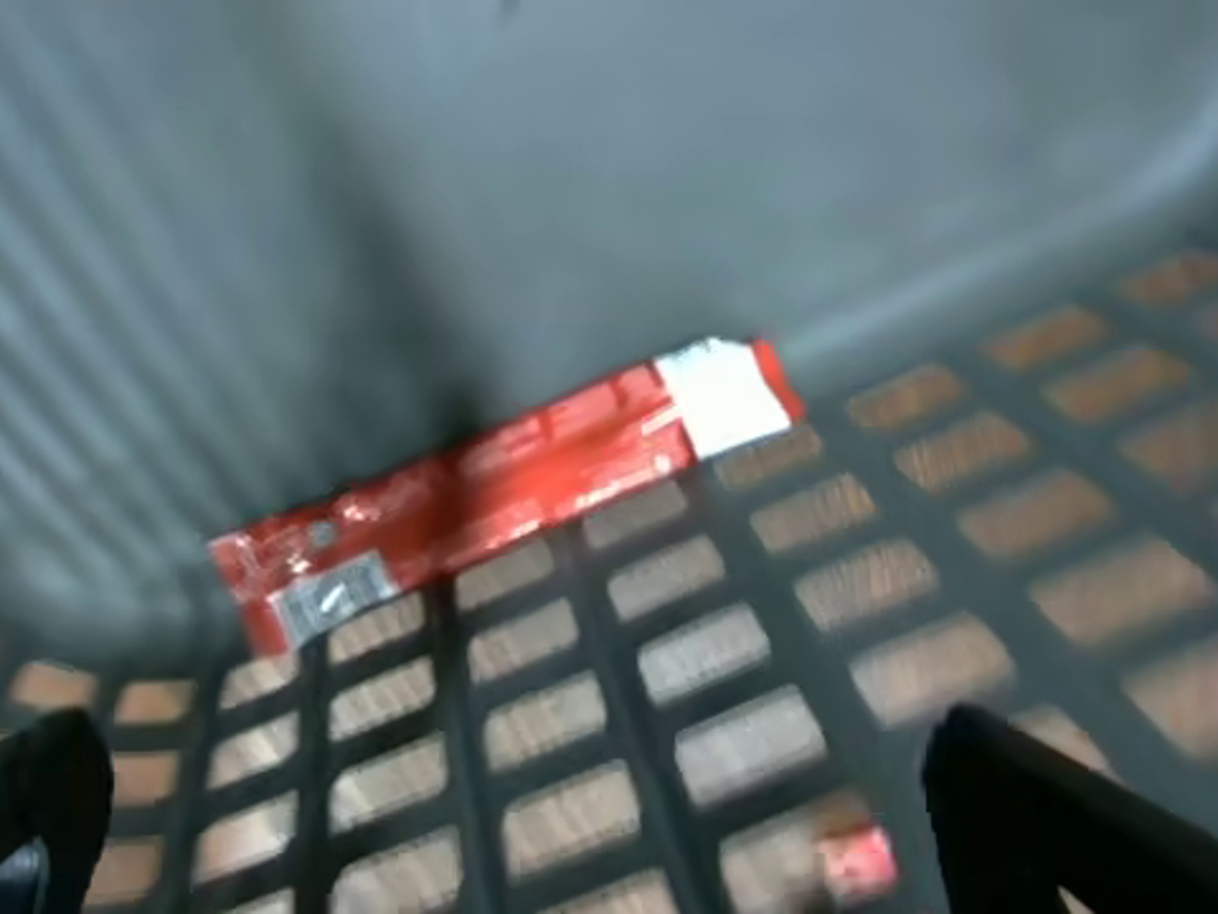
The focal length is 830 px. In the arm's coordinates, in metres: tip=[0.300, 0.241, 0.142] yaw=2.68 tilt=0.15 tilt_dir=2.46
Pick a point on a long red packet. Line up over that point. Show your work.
Long red packet: at (508, 488)
Where the gripper would land: (448, 356)
Error right in the image: about 0.013 m
Error up in the image: about -0.028 m
Image right, in the arm's axes = (cos(yaw), sin(yaw)) = (cos(2.68), sin(2.68)) = (-0.895, 0.445)
Image up, in the arm's axes = (-sin(yaw), cos(yaw)) = (-0.445, -0.895)
Move = error right * image right + error up * image up = 0.013 * (-0.895, 0.445) + (-0.028) * (-0.445, -0.895) = (0.001, 0.031) m
New position = tip + move = (0.300, 0.241) + (0.001, 0.031) = (0.301, 0.272) m
Distance to move = sqrt(0.001^2 + 0.031^2) = 0.031 m
Lined up already (within 0.02 m)? 0.031 >= 0.02, so no
